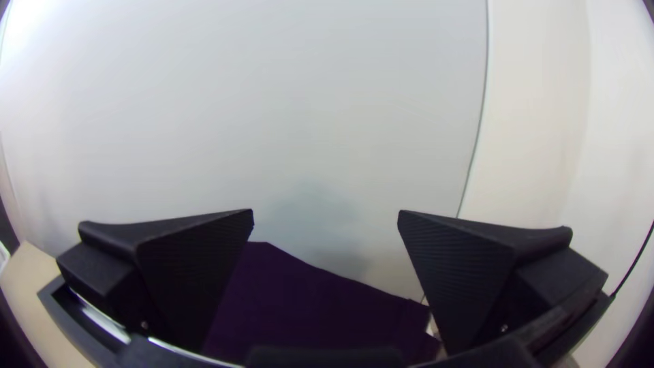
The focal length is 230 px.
**Question:** How far away does the wall near (328,102) sit from the point where this was shot (inches)? No need to be exact.
**Answer:** 15

**Question:** Depth to the point at (368,20), please. [inches] No need to be exact.
**Answer:** 14

**Question:** So how far away from us is the point at (218,262) in this picture (inches)? No need to be exact.
**Answer:** 3

**Question:** I'm trying to figure out if the point at (447,248) or the point at (249,37) is closer to the camera. Which?
**Answer:** point at (447,248)

**Question:** distance camera the point at (288,82)
[inches] No need to be exact.
**Answer:** 14

**Question:** Need depth of the point at (378,234) from the camera. [inches] No need to be exact.
**Answer:** 20

**Question:** What's the camera's distance to the point at (464,147) (inches)? No need to be exact.
**Answer:** 19

